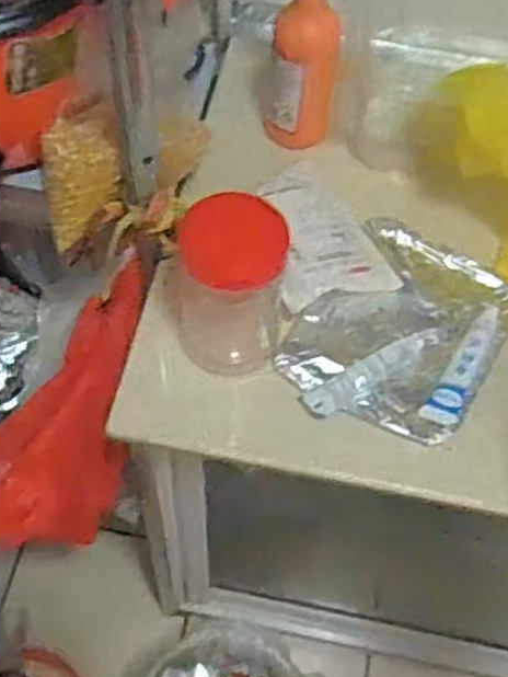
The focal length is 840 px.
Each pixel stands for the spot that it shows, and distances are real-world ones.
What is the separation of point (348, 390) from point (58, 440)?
1.064 feet

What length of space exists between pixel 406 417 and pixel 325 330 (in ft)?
0.360

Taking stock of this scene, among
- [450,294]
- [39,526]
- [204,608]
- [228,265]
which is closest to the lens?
[228,265]

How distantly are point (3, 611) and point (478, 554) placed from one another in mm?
777

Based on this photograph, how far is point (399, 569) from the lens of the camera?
135.7cm

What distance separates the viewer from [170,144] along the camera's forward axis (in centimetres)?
76.5

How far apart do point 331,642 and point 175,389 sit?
2.545 feet

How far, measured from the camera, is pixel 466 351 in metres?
0.742

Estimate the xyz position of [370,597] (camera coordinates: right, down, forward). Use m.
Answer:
(0.190, 0.423, 1.357)

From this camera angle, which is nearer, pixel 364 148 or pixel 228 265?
pixel 228 265

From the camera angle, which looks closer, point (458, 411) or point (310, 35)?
point (458, 411)

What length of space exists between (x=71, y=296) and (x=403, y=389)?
42.5 centimetres

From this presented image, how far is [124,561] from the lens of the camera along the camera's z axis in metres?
1.373

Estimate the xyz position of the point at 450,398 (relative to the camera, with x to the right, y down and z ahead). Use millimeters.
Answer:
(170, 52, 724)

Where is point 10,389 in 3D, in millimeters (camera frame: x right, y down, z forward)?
(-320, 67, 1094)

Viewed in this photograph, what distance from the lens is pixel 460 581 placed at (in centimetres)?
135.1

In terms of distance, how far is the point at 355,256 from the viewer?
785 mm

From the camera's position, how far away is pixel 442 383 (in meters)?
0.725

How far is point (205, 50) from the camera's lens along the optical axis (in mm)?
906

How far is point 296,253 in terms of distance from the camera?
0.776 m

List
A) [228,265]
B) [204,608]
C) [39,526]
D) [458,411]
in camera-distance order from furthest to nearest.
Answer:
[204,608] → [39,526] → [458,411] → [228,265]

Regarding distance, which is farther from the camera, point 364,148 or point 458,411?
point 364,148

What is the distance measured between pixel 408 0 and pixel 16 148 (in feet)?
1.568
